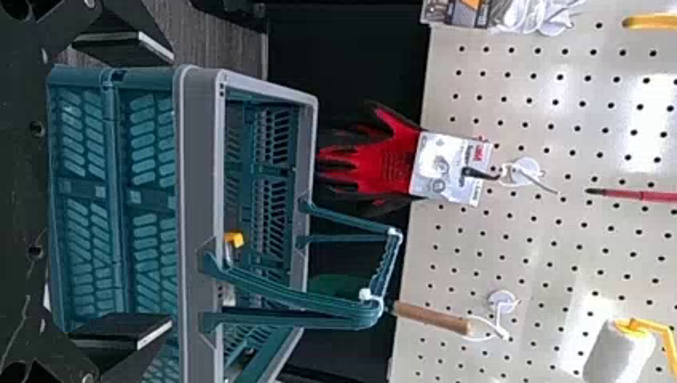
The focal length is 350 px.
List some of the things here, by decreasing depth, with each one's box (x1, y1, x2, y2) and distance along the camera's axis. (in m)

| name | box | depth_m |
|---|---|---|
| white plastic hook | [463, 290, 521, 343] | 0.464 |
| yellow handle tool | [224, 231, 244, 247] | 0.432 |
| white plastic hook | [498, 156, 559, 195] | 0.425 |
| red and black glove | [316, 102, 423, 217] | 0.419 |
| wooden handle tool | [390, 302, 471, 335] | 0.398 |
| white paint roller | [583, 319, 677, 383] | 0.347 |
| red screwdriver | [586, 188, 677, 203] | 0.327 |
| teal plastic shopping basket | [48, 67, 402, 383] | 0.242 |

